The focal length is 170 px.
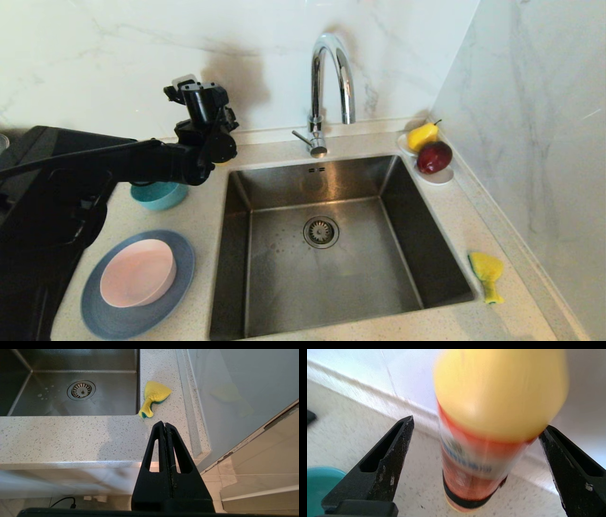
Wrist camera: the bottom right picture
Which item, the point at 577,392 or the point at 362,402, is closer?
the point at 577,392

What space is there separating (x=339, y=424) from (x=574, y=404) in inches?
13.26

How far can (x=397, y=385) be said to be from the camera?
25.1 cm

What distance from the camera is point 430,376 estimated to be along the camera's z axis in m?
0.207

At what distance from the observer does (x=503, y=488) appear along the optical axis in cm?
25.1

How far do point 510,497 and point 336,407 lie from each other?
1.087ft

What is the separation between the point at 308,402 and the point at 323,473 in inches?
7.54

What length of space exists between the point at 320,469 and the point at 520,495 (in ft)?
0.836

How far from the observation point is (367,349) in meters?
0.224

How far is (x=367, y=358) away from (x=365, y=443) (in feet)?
0.424

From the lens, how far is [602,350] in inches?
4.22

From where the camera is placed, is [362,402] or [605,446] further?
[362,402]

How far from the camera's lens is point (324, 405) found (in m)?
0.318

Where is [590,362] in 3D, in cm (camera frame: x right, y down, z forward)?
(9.0, -4.8, 11.3)

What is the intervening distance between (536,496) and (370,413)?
30.5cm

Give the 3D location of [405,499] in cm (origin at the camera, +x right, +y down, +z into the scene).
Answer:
(-6.9, 9.0, 23.7)

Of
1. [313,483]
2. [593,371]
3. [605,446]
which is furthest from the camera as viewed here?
[313,483]

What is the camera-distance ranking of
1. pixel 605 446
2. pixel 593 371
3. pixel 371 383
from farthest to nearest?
pixel 371 383, pixel 605 446, pixel 593 371

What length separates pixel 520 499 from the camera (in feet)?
0.799

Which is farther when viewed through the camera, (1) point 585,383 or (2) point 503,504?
(2) point 503,504

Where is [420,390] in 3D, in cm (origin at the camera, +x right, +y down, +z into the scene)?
(-4.9, -5.8, 23.7)

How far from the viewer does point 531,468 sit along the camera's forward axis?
0.231 m

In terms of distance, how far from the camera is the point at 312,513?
21.5 cm
